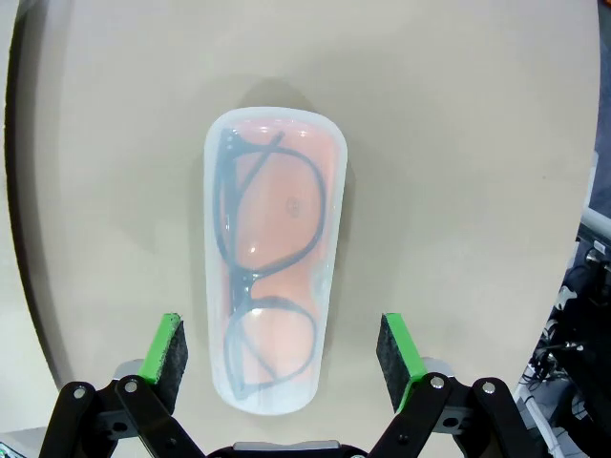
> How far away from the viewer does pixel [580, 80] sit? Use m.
Around 0.143 metres.
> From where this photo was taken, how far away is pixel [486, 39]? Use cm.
Around 14.1 centimetres.
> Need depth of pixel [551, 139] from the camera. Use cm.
Around 15.7 centimetres.
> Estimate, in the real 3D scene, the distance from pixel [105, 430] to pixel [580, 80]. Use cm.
Around 28.1 centimetres.
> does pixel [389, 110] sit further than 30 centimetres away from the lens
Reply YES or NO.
NO.
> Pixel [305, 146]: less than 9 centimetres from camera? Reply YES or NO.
NO.
